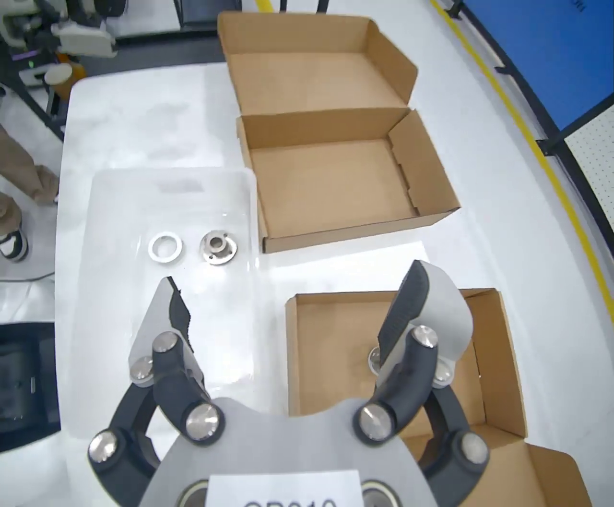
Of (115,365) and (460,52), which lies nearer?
(115,365)

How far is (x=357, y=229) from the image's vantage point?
349 mm

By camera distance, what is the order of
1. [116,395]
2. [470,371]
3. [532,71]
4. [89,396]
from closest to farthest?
[89,396] < [116,395] < [470,371] < [532,71]

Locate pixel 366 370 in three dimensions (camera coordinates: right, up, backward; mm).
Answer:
(104, -179, -336)

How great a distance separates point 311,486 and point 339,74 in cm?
55.8

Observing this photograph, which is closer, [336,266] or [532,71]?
[336,266]

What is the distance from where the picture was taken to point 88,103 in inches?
16.25

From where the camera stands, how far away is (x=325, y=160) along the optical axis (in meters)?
0.437

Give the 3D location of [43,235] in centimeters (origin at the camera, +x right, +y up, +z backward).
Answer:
(-95.7, 5.3, -84.7)

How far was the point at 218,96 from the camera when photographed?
0.450 meters

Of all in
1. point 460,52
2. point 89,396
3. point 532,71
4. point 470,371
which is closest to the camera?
point 89,396

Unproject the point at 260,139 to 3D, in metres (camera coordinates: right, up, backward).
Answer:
(-0.063, 0.196, -0.416)

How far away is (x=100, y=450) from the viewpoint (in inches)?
2.36

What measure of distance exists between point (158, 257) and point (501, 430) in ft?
1.849

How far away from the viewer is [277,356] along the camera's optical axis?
32.9 cm

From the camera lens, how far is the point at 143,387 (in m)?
0.077

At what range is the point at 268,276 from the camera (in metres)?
0.359

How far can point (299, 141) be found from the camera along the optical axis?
1.424 feet

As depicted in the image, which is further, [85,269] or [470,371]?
[470,371]

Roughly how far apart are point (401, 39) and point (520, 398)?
1.944 metres

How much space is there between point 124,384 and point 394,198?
0.509 metres

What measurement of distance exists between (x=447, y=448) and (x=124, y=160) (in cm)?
50.9

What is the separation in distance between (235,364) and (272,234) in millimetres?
196
